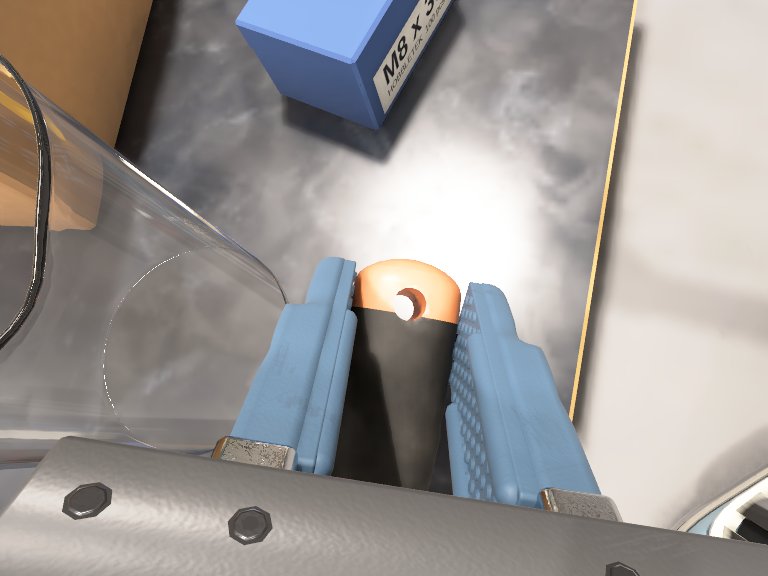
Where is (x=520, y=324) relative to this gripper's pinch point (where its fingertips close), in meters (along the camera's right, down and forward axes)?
(0.050, 0.008, 0.059)

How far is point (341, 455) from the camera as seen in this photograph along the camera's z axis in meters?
0.14

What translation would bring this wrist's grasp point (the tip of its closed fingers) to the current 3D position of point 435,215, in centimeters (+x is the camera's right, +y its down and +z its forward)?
(1.7, -4.0, 7.9)

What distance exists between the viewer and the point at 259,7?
219 mm

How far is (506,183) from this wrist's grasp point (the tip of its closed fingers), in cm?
10.6

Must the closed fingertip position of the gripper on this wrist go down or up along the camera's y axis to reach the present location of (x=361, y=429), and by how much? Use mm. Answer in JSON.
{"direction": "down", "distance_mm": 30}

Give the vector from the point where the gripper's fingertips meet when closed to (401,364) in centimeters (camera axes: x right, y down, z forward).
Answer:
(-0.1, 1.3, -1.5)

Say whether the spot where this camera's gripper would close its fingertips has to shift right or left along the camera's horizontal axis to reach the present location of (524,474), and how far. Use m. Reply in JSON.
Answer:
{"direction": "right", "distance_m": 0.017}

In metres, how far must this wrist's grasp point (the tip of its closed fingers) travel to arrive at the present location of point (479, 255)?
0.08

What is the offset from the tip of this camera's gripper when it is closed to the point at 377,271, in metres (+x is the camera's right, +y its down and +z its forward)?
(-0.008, -0.012, -0.011)

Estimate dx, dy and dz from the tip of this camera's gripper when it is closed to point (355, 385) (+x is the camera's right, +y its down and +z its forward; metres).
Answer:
(-0.014, 0.019, -0.014)

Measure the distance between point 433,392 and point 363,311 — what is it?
2.9 cm

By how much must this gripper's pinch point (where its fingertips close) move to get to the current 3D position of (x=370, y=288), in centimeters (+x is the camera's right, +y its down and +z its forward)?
(-1.0, -0.7, -1.2)

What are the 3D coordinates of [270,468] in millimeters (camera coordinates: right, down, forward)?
(-14, 23, 65)

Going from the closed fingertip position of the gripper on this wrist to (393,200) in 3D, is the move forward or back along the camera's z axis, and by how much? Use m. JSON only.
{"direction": "forward", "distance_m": 0.086}

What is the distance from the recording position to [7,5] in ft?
0.70

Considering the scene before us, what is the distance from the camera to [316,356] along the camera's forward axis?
0.10 m

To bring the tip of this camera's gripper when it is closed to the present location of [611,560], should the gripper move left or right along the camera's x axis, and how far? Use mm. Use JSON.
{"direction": "right", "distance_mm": 21}

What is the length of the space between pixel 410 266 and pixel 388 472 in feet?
0.18

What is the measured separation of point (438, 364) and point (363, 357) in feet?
0.07
